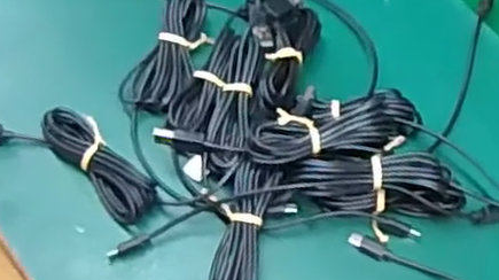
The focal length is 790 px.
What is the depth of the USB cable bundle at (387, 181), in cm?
48.0
